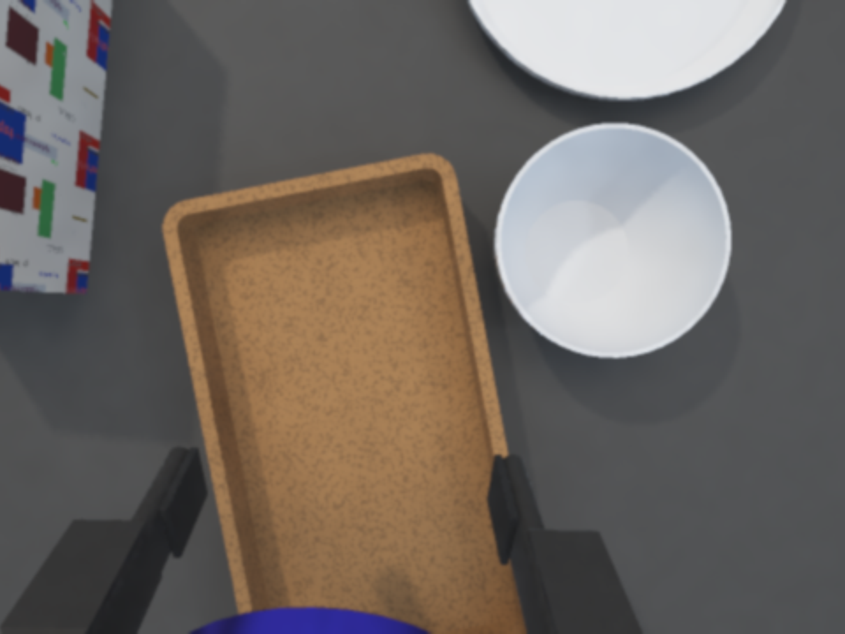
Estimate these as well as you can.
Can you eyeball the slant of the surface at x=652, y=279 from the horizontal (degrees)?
53 deg
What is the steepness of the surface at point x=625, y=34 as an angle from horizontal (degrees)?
0 deg
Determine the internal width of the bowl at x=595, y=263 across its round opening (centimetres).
8.3cm
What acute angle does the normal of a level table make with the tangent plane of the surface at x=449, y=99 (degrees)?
90 deg
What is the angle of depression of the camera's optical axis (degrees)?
87 deg
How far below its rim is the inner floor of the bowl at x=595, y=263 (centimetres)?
3.7cm
